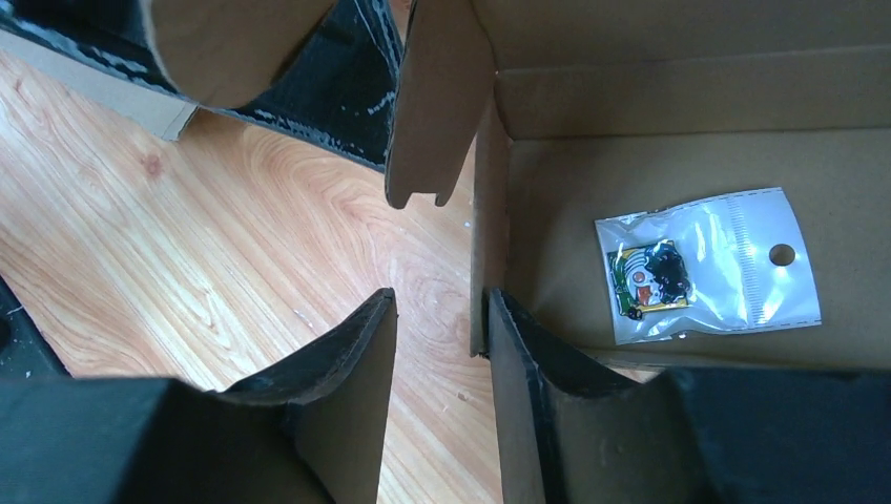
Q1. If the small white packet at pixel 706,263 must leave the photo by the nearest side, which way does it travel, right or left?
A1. right

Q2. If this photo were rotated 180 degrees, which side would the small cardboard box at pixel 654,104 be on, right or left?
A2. left

